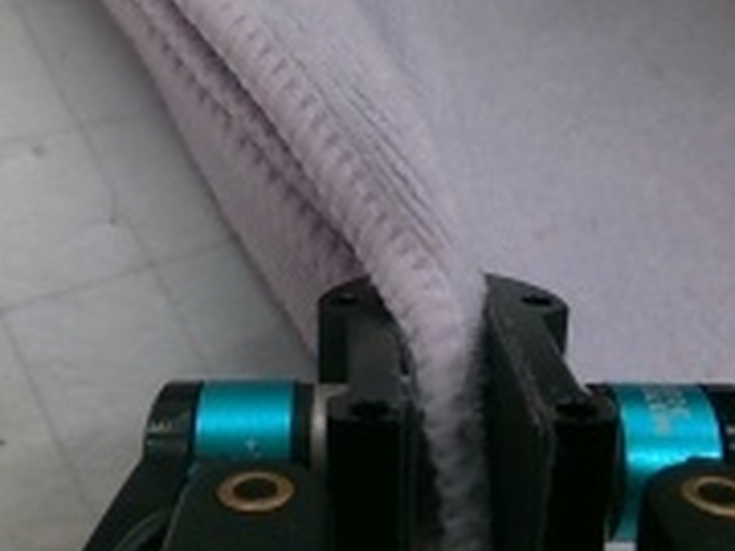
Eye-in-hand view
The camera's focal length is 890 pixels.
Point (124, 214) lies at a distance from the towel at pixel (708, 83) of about 12 centimetres.
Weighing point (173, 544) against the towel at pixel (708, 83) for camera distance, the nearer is point (173, 544).
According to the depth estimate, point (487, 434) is 9 centimetres from the camera.
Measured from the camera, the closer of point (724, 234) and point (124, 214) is point (124, 214).
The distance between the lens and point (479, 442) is 9 centimetres.
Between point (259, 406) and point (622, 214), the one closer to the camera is point (259, 406).
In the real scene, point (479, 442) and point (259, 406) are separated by 2 centimetres, point to point.
